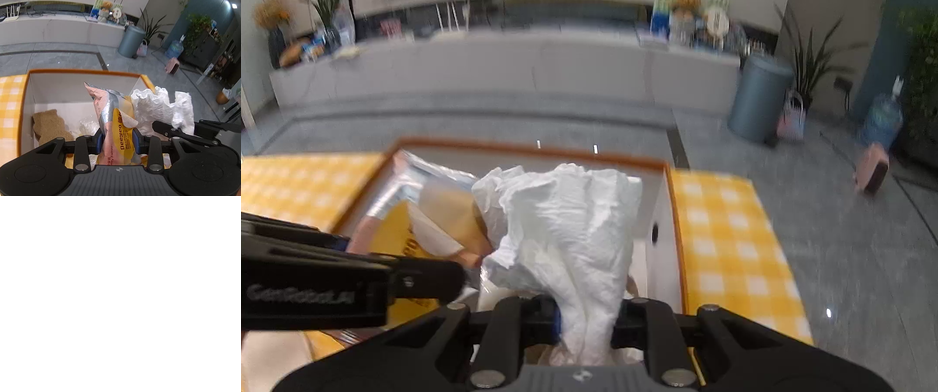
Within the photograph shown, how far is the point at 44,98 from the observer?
0.914ft

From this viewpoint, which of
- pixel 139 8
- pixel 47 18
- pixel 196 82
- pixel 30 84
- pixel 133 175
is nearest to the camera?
pixel 133 175

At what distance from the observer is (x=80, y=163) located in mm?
63

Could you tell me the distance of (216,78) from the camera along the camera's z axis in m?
3.596

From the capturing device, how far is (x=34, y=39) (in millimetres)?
1142

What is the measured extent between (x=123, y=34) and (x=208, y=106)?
171.5 cm

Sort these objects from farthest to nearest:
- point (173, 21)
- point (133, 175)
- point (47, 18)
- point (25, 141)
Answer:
1. point (173, 21)
2. point (47, 18)
3. point (25, 141)
4. point (133, 175)

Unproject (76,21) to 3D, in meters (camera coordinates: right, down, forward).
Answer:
(-0.511, -0.901, 1.220)

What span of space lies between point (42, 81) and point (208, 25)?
9.562 ft

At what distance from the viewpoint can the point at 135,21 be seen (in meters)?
1.731

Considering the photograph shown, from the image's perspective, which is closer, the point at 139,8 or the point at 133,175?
the point at 133,175

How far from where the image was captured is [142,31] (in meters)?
1.411

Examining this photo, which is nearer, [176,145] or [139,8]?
[176,145]

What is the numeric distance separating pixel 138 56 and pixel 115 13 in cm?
71.9

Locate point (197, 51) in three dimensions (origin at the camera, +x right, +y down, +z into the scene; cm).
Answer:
(174.1, -104.0, 230.3)

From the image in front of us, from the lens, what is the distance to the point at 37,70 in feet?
0.725

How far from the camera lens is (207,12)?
5.865 feet

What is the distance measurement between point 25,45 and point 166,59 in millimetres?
2304

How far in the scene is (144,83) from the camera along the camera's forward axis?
34.2cm

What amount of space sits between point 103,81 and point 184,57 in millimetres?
2686

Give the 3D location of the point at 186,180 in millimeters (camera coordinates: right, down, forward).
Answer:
(34, 42, 47)

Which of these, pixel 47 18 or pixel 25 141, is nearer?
pixel 25 141

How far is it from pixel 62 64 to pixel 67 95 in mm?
958
